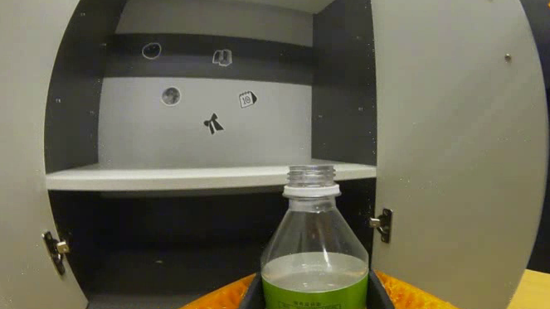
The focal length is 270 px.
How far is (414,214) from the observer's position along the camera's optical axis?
0.315 meters

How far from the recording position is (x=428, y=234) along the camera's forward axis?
0.955 feet

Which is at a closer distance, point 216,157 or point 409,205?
point 409,205

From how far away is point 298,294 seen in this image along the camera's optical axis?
109 millimetres

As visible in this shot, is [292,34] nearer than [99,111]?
No

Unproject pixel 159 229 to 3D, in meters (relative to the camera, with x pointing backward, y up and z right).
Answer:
(-0.545, -0.186, -0.267)

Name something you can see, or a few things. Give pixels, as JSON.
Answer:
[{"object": "clear bottle", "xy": [313, 308]}]

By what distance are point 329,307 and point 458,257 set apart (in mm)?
244

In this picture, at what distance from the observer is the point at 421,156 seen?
0.306m

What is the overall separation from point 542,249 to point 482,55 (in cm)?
94.5

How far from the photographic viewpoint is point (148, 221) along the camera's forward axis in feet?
1.758

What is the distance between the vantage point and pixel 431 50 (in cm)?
27.8

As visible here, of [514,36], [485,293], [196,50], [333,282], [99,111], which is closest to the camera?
[333,282]

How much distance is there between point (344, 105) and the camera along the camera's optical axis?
48.9cm

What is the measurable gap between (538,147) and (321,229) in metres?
0.232

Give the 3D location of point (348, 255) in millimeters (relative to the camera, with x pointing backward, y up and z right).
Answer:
(-118, -56, 34)

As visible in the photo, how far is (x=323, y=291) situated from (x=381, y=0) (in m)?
0.472

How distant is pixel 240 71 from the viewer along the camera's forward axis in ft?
1.898
